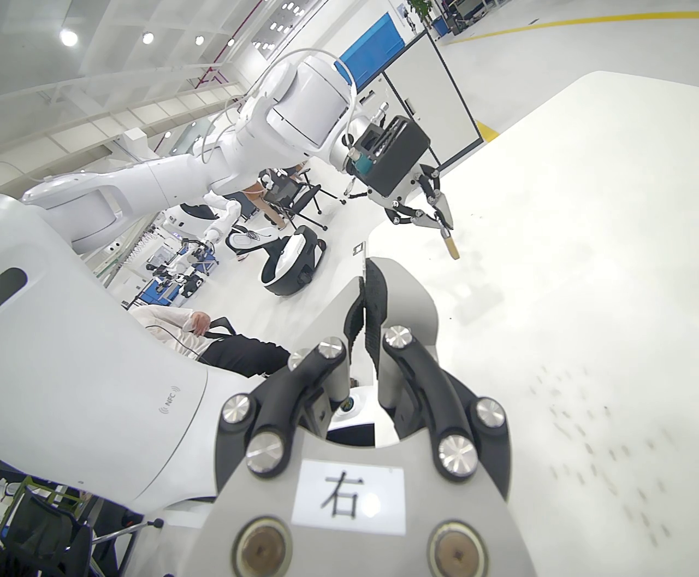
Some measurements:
The spot at 492,82 is more remote from the camera than the spot at 612,395 by 249.5cm.
Measured point to point, the spot at 492,82 and the spot at 609,158 are 327.3cm apart.
The depth of the spot at 562,442 is 20.5cm.
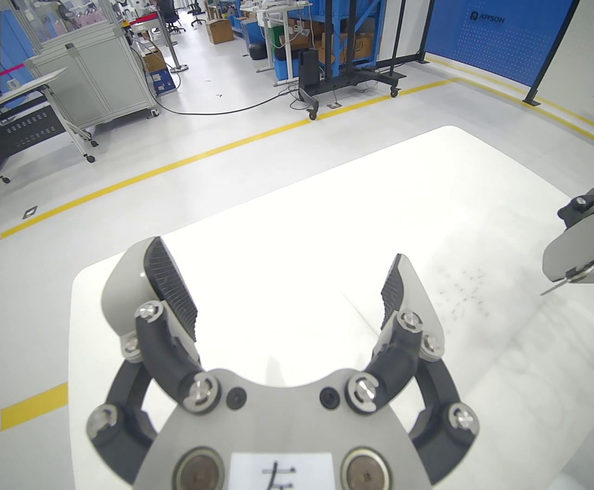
The spot at 257,186 is more remote from the camera than the spot at 498,195 by 118.3cm.
Measured point to point, the spot at 284,63 and the spot at 498,195 are 306.9cm apart.
The depth of the spot at 519,389 is 25.9cm.
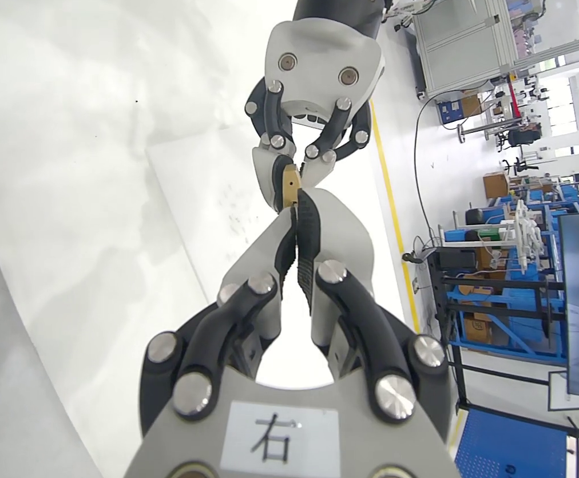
The spot at 468,308 is more remote from the camera than the spot at 70,184 by 213.7cm.
Measured point to point, the spot at 562,160 and the spot at 577,315 are 559.2cm apart.
The depth of the spot at 558,186 is 518.2cm.
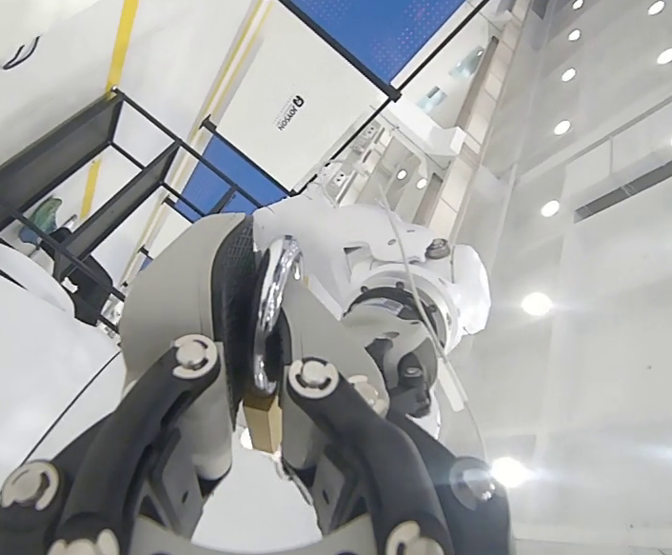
Measured point to point, the spot at 664,432 and the spot at 583,299 are 235.4cm apart.
The depth of the spot at 583,299 is 846.6cm.
